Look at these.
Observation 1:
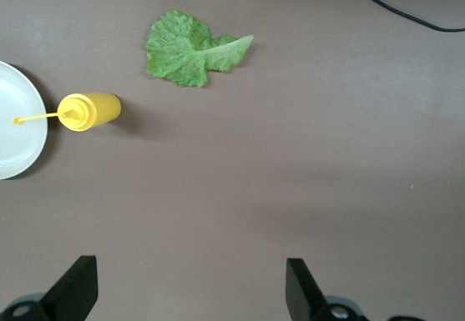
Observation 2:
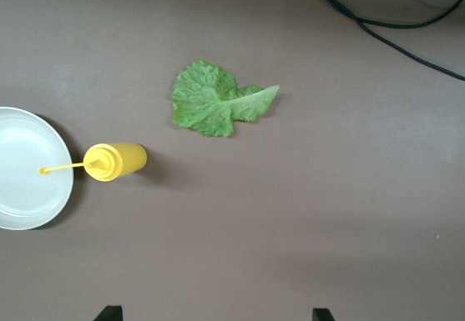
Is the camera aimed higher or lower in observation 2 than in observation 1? higher
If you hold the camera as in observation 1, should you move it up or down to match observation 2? up
